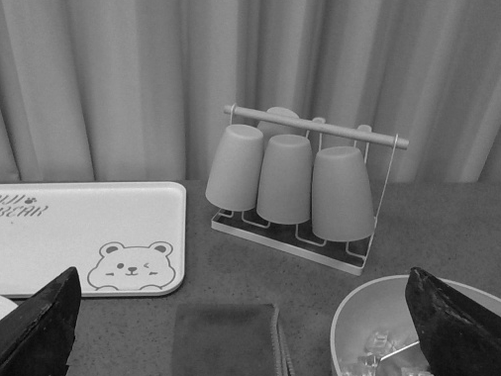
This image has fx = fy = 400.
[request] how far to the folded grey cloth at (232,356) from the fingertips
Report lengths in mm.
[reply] That's about 351 mm.
